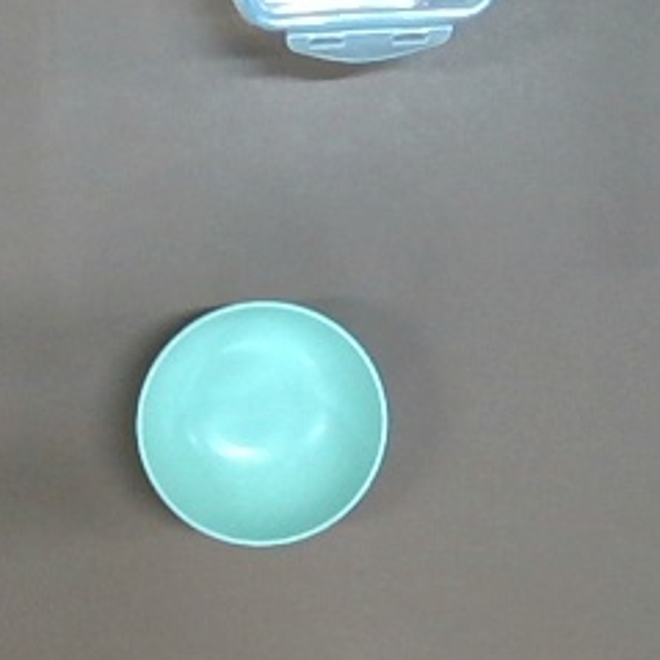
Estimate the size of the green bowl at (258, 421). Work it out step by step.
True span ≈ 13.9 cm
Edge pixels: (136, 423), (385, 423)
Apparent span = 385 − 136 = 249 px
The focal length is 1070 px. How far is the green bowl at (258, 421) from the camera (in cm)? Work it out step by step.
Depth = focal length × true span / apparent span = 1070 × 13.9 / 249 = 59.7 cm
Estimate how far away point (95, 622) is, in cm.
63.5
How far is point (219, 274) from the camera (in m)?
0.607
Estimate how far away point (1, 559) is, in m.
0.629
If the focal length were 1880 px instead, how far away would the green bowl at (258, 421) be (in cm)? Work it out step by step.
Depth = focal length × true span / apparent span = 1880 × 13.9 / 249 = 104.9 cm
